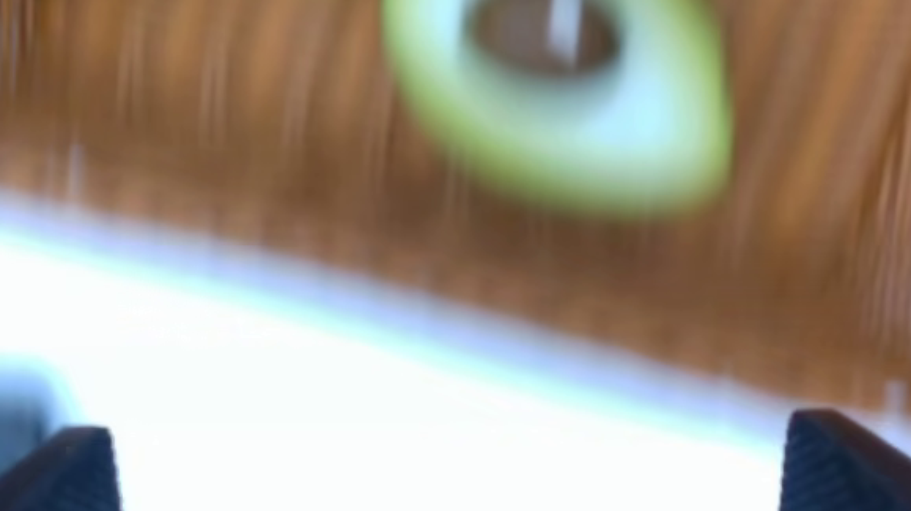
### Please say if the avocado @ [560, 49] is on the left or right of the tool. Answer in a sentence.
I'm going with right.

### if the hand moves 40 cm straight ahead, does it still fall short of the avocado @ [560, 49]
No.

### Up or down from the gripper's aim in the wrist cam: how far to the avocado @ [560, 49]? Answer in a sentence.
Nudge it 2.3 cm up.

